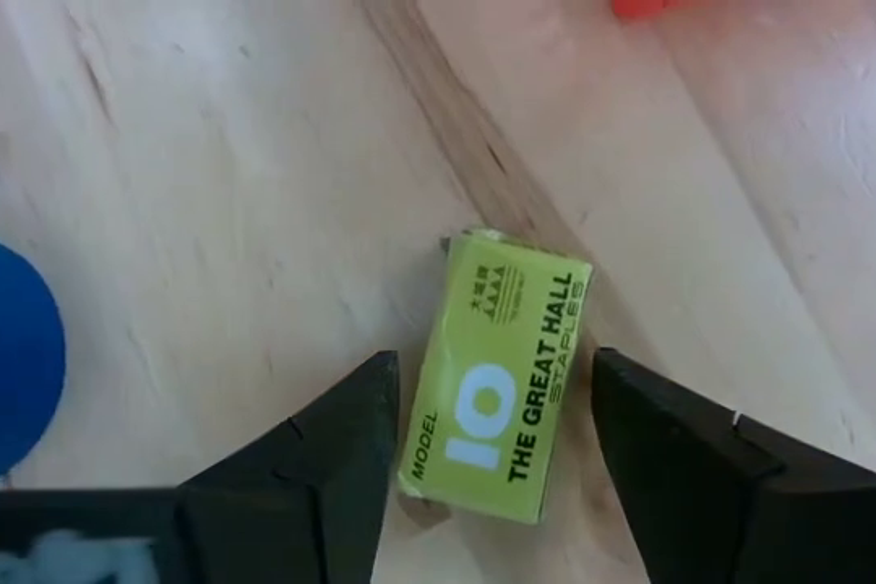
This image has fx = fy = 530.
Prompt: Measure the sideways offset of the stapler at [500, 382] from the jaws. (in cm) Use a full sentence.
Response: The off-center distance of the stapler at [500, 382] from the gripper centerline is 0.2 centimeters left.

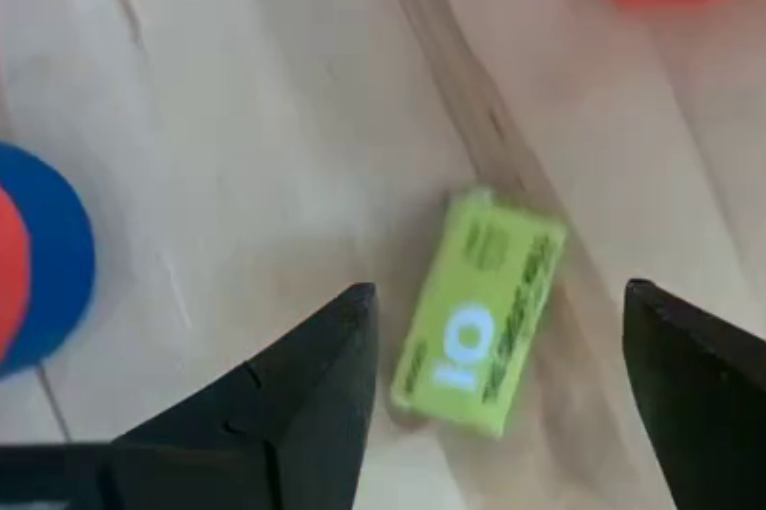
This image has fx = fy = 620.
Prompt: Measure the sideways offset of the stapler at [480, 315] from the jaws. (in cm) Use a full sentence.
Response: The off-center distance of the stapler at [480, 315] from the gripper centerline is 0.5 centimeters left.

